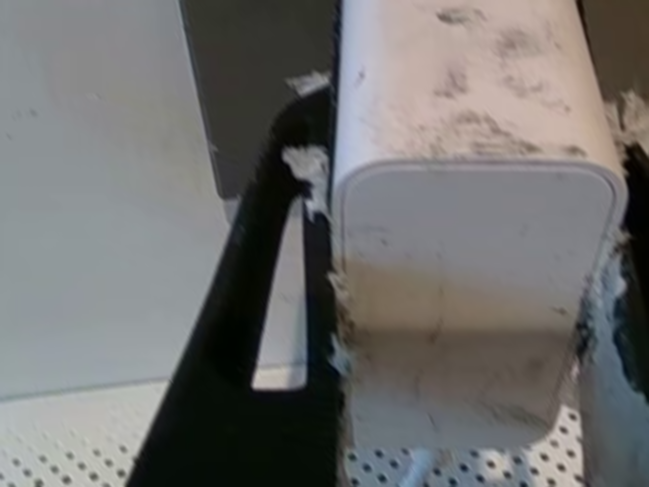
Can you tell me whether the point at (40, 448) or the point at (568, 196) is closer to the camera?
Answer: the point at (568, 196)
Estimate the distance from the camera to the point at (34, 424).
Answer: about 0.219 m
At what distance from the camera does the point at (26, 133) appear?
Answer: about 0.168 m
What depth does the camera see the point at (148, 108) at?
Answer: about 0.165 m
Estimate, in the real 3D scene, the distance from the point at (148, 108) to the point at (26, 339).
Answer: about 0.074 m
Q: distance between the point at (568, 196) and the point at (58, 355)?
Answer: about 0.158 m
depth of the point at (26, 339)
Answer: about 0.210 m
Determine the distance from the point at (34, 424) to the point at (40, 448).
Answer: about 0.007 m
